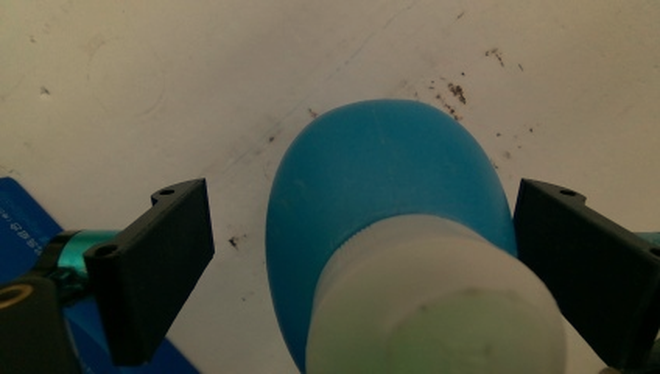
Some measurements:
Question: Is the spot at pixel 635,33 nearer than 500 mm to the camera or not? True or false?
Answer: True

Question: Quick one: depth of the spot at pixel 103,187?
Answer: 227 mm

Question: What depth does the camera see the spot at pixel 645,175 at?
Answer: 226 mm

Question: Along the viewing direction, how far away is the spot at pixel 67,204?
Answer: 228 mm

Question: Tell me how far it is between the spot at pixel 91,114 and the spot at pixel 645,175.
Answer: 371 mm

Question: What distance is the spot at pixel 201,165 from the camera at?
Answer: 225 mm

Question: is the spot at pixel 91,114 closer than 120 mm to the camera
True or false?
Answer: False

